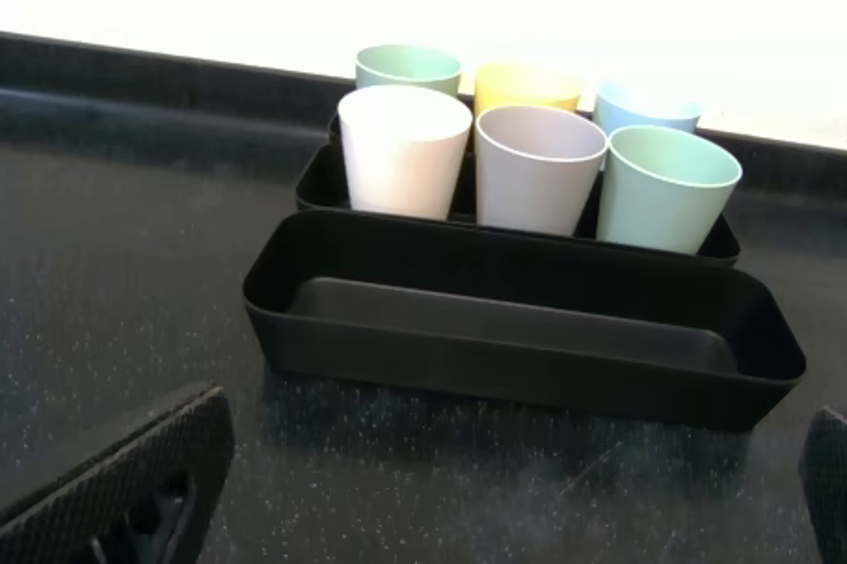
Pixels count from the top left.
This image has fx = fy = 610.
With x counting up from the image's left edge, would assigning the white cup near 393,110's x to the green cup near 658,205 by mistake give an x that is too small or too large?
too small
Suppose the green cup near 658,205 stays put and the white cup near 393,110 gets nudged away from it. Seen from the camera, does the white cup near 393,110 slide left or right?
left
